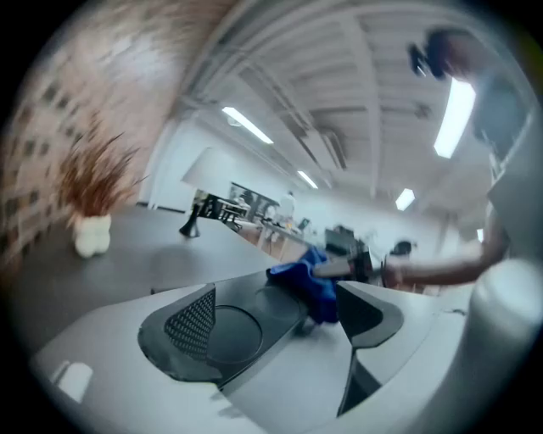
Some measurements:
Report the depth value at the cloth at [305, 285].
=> 0.23 m
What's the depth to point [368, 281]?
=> 0.20 m
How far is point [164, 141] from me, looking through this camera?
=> 2.12 m
